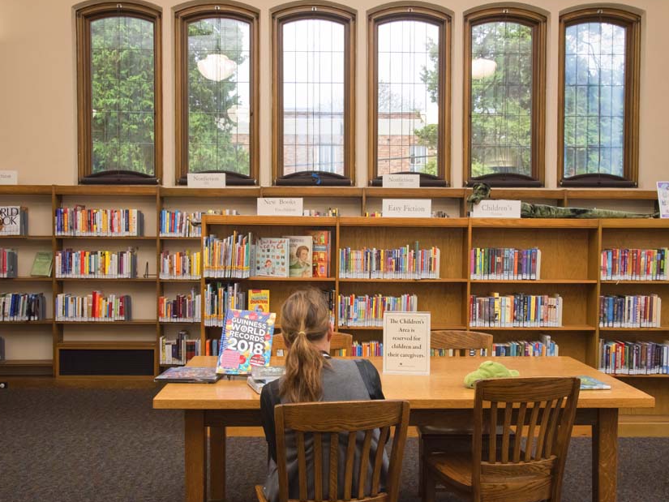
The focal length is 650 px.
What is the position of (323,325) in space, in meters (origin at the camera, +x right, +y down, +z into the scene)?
(-0.04, 0.25, 2.22)

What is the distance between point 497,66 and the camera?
7376 mm

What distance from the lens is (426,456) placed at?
9.49 feet

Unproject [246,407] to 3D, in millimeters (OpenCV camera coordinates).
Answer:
(-336, 600, 2504)

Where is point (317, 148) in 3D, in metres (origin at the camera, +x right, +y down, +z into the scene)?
(-0.19, -1.15, 7.34)

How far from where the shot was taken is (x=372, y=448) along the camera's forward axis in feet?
7.31

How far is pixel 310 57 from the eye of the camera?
24.1 feet

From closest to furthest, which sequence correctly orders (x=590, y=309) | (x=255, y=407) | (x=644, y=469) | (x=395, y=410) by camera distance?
(x=395, y=410) < (x=255, y=407) < (x=644, y=469) < (x=590, y=309)

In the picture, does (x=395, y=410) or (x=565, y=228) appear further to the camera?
(x=565, y=228)

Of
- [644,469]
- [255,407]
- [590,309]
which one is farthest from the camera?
[590,309]

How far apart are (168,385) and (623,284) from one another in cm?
387

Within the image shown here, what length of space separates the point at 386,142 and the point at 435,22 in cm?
146

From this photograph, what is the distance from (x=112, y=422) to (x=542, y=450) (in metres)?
3.76

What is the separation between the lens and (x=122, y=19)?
726 cm

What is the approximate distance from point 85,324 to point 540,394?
579 cm

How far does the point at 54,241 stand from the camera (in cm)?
672

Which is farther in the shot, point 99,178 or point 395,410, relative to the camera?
point 99,178

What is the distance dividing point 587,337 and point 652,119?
11.0 ft

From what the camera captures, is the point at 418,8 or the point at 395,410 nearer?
the point at 395,410

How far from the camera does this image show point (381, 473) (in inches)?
89.7

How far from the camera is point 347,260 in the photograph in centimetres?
501

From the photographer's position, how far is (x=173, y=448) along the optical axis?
454cm

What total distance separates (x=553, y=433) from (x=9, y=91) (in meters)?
6.71
